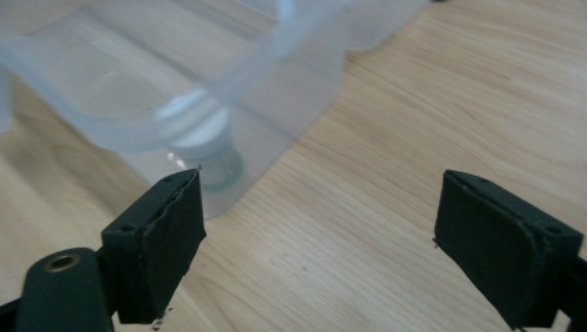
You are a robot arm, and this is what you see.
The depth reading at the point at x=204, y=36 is 12.2 inches.
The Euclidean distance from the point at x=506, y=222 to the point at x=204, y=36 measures 12.3 inches.
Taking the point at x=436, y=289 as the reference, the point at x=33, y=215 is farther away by 1.2 inches.
